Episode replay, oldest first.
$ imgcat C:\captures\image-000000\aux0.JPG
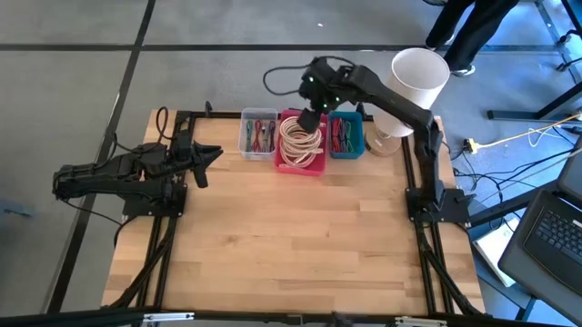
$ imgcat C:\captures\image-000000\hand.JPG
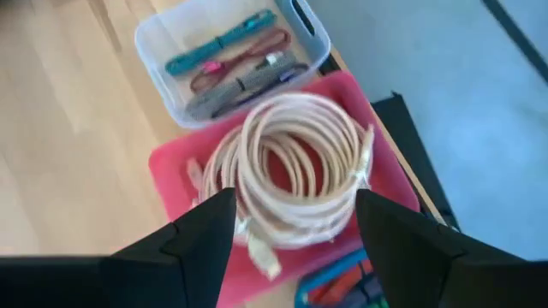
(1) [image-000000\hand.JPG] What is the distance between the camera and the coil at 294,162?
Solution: 31.3 cm
